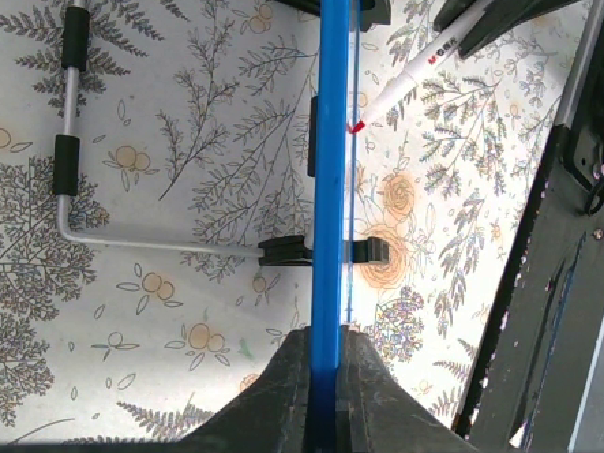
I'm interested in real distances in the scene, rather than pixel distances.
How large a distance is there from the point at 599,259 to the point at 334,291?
0.457 m

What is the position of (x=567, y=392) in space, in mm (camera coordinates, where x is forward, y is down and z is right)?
(459, 136, 219)

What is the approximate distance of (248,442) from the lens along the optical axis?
75 mm

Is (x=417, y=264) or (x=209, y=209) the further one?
(x=417, y=264)

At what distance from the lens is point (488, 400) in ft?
1.345

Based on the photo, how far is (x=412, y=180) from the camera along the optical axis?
38.5cm

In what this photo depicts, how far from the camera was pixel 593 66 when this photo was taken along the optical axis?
1.612 ft

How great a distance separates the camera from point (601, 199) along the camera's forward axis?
49.1 centimetres

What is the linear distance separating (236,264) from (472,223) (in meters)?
0.186

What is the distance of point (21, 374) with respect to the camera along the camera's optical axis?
0.840 feet

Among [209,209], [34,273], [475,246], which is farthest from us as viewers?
[475,246]

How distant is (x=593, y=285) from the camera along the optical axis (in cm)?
48.7

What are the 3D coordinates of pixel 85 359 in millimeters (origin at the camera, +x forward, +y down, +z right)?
(270, 61, -99)

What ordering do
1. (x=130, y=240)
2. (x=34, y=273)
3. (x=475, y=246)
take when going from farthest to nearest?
(x=475, y=246)
(x=130, y=240)
(x=34, y=273)

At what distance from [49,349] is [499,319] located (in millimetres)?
306

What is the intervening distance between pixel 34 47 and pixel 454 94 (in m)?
0.265

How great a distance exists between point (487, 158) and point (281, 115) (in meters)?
0.173

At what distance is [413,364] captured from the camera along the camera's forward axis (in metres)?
0.375

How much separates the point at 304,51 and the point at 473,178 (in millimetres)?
155

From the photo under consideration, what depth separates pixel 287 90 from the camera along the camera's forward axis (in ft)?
1.105

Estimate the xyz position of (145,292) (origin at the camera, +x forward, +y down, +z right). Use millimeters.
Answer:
(287, 32, -75)

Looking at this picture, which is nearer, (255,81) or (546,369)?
(255,81)

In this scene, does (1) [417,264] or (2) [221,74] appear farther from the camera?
(1) [417,264]
